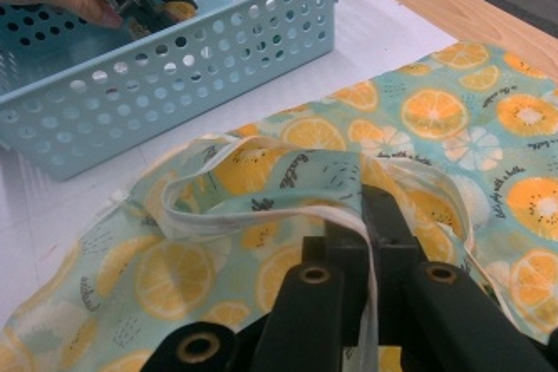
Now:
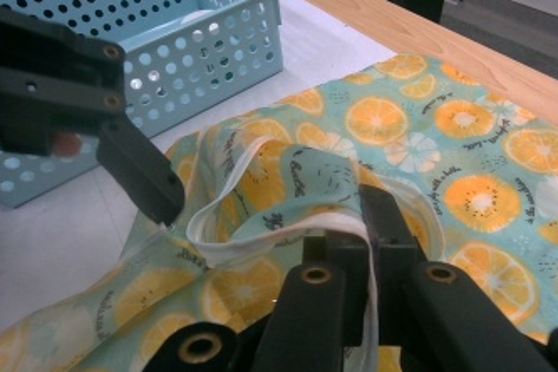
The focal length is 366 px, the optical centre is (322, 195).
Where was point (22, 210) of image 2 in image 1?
[71, 183]
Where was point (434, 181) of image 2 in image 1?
[496, 181]
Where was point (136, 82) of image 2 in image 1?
[189, 59]
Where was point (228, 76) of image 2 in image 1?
[279, 54]
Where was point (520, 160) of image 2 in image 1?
out of view
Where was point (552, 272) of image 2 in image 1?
out of view
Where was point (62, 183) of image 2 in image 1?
[110, 158]
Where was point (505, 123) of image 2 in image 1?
out of view
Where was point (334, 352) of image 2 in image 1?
on the gripper
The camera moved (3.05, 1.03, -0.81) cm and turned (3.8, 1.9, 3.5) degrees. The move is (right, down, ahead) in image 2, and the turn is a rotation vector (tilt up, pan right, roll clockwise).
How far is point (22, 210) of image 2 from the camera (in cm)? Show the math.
Same point in image 1: (71, 183)
Lens distortion: small
With the camera's turn undone = (71, 183) rotated by (-3.8, -1.9, -3.5) degrees = (53, 223)
Disparity in x = 53 − 22 = 31 px
Pixels from centre = 53 − 322 = -269 px
Depth = (focal length × move right − pixels from centre × move ahead) ÷ disparity = (366 × 3.05 − (-269) × (-0.81)) ÷ 31 = (1116.3 − 217.89) ÷ 31 = 898.41 ÷ 31 = 29.0 cm
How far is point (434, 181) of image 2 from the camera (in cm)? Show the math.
Same point in image 1: (496, 181)
Lens distortion: small
With the camera's turn undone = (496, 181) rotated by (-3.8, -1.9, -3.5) degrees = (481, 195)
Disparity in x = 481 − 434 = 47 px
Pixels from centre = 481 − 322 = 159 px
Depth = (focal length × move right − pixels from centre × move ahead) ÷ disparity = (366 × 3.05 − 159 × (-0.81)) ÷ 47 = (1116.3 − (-128.79)) ÷ 47 = 1245.09 ÷ 47 = 26.5 cm
